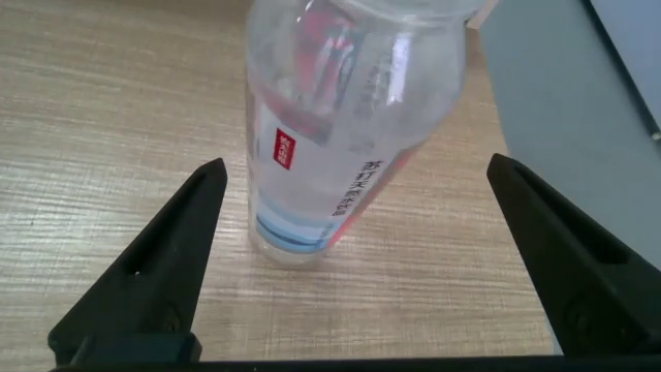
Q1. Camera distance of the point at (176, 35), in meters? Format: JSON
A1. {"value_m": 0.273}

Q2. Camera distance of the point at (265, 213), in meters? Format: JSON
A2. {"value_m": 0.142}

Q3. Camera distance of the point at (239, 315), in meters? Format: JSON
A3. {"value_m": 0.202}

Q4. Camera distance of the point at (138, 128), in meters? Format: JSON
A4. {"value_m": 0.235}

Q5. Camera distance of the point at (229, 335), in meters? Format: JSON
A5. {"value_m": 0.197}

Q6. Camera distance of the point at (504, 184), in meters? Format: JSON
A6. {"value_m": 0.112}

